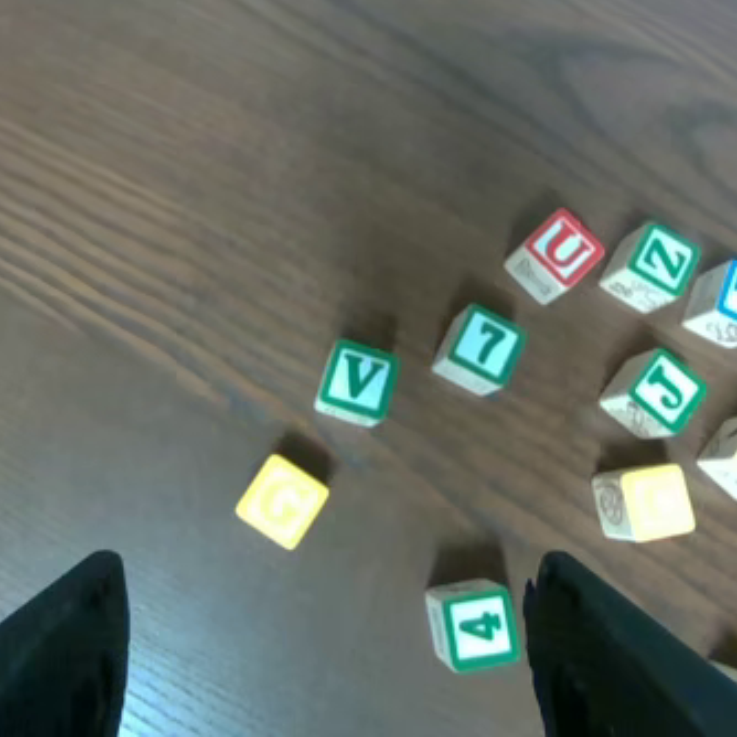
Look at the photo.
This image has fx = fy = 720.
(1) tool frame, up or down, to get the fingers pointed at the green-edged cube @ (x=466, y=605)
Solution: You'd move down.
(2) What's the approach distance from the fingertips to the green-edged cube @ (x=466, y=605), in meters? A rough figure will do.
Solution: It's 0.15m.
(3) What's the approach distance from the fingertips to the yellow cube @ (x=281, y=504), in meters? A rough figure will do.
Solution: It's 0.17m.
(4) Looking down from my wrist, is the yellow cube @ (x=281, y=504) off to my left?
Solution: Yep
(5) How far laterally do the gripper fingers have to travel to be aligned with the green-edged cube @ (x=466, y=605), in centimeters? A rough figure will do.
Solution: Just about 6cm to the right.
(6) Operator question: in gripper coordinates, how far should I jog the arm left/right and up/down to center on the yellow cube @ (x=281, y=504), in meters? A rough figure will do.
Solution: The gripper should go 0.02m to the left and 0.12m down.
